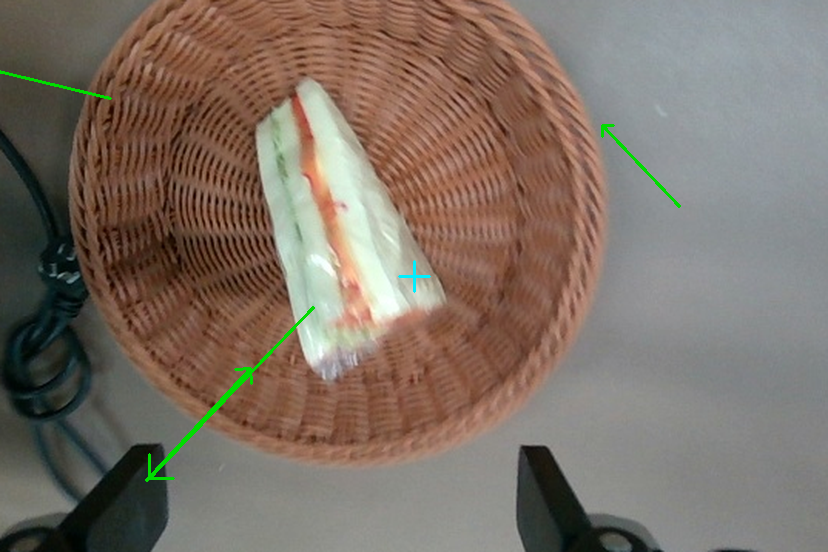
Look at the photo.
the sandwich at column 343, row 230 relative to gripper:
Left by 1.0 centimeters; up by 4.7 centimeters; forward by 12.5 centimeters.
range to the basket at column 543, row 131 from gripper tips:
21.4 centimeters.
